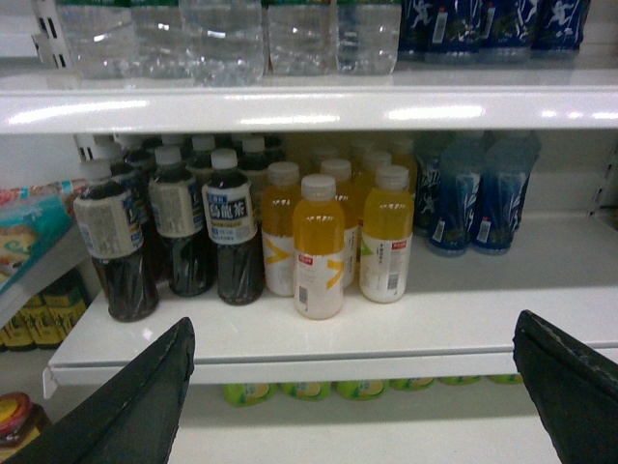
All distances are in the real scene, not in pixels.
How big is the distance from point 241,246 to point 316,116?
23.1 cm

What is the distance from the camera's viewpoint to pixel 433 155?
643 millimetres

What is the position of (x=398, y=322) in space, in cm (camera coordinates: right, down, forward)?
(11.0, 10.8, 51.0)

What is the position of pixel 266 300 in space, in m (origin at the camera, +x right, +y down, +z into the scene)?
(-0.068, 0.084, 0.549)

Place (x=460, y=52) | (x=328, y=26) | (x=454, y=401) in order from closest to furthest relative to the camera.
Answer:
(x=328, y=26)
(x=460, y=52)
(x=454, y=401)

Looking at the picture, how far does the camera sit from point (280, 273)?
528 mm

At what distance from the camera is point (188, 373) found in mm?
99

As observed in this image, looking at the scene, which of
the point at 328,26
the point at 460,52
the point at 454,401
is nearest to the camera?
the point at 328,26

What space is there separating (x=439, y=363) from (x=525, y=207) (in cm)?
46.8

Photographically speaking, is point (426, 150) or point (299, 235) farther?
point (426, 150)

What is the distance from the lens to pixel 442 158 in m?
0.61

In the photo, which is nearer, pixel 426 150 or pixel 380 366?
pixel 380 366

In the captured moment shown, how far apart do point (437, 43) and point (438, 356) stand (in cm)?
40.2

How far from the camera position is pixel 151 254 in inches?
21.60

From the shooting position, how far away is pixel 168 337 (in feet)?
0.29

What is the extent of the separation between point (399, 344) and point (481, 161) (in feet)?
1.04

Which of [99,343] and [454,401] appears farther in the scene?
[454,401]

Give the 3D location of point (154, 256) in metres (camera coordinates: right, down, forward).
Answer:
(-0.231, 0.023, 0.554)

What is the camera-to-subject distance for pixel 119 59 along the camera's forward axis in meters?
0.38

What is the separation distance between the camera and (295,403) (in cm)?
70.0

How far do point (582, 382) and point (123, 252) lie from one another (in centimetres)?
48.1

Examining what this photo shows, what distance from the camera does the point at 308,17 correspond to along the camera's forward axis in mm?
361

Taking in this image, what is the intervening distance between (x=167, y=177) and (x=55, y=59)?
34.1 centimetres
